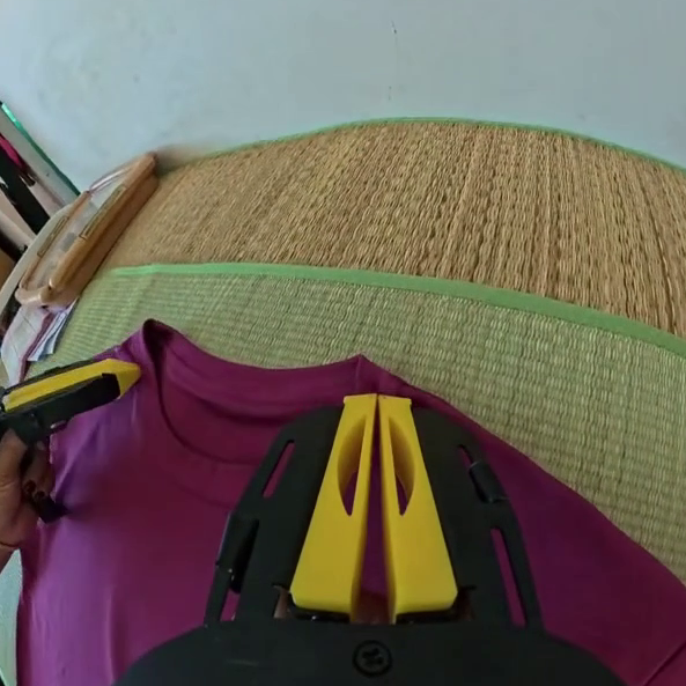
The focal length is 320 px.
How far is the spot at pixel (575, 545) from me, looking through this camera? 103 millimetres
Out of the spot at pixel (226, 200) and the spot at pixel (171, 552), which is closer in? The spot at pixel (171, 552)
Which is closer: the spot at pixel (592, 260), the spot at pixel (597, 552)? The spot at pixel (597, 552)
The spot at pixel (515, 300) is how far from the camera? 182 millimetres
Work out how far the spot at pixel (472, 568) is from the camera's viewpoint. 53 millimetres
